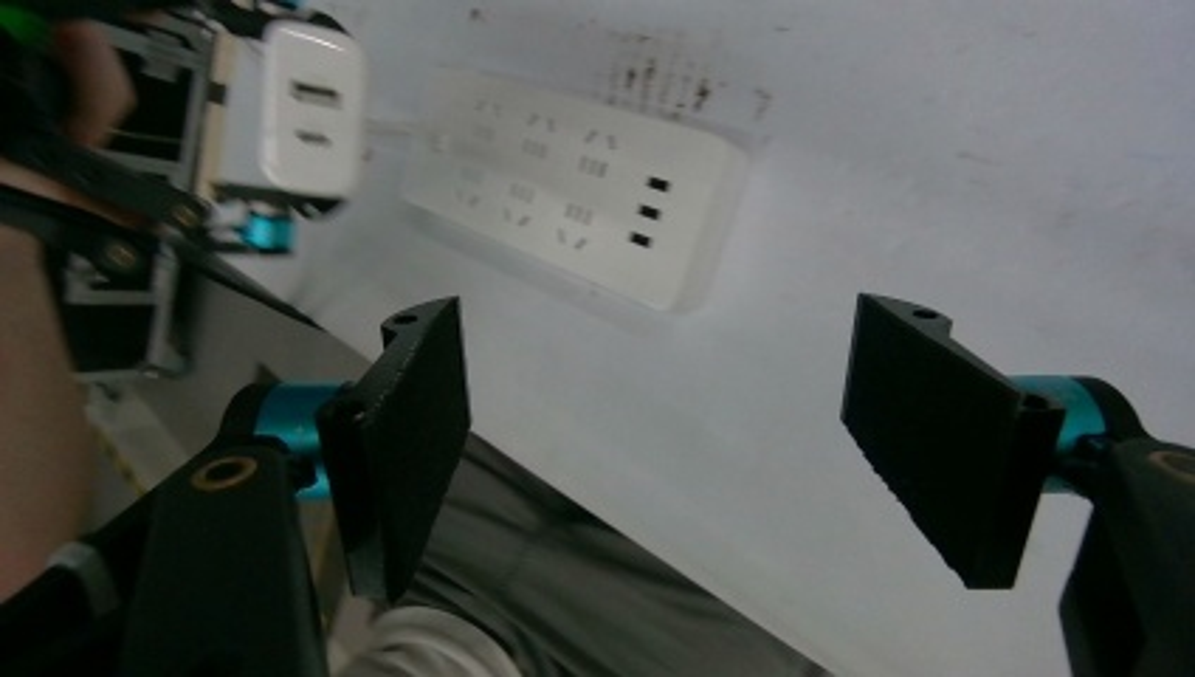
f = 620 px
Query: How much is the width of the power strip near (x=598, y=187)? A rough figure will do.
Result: Approximately 0.08 m.
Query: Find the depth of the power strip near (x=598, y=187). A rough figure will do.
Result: It's roughly 0.32 m from the lens.
